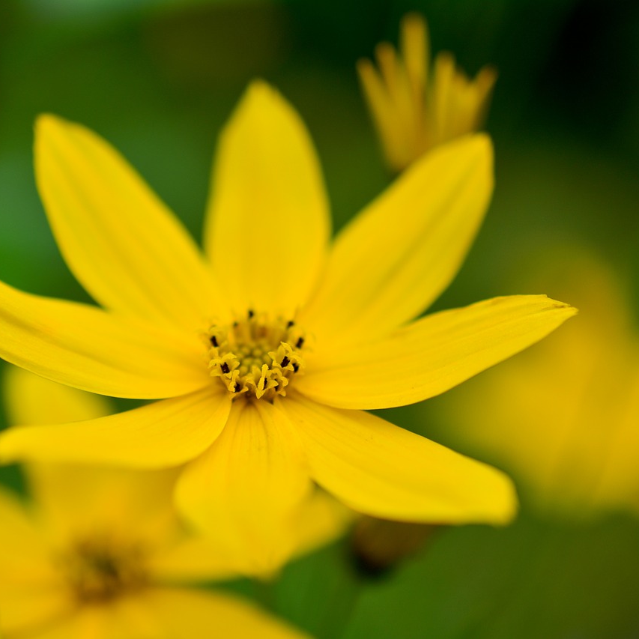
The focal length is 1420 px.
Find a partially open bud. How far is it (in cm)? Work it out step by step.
Location: (421, 95)
Edge pixels: (401, 20), (442, 143)
Size in the image = √((442 − 401)² + (143 − 20)²) = 130 px
Physical size ≈ 1.2 cm
Distance = focal length × physical size ÷ size in the image = 1420 × 1.2 ÷ 130 = 13.1 cm
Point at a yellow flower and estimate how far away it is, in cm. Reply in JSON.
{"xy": [259, 326], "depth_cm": 12.4}
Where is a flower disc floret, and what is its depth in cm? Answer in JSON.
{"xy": [255, 355], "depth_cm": 12.1}
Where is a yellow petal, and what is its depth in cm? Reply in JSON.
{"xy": [69, 338], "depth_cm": 11.0}
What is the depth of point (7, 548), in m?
0.123
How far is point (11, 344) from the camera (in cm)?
10.5
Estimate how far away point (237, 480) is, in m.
0.104
